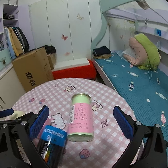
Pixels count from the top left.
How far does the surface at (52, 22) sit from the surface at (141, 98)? 174.3 centimeters
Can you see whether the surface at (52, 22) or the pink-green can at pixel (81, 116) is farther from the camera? the surface at (52, 22)
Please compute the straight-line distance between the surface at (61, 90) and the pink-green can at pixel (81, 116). 21.7 centimeters
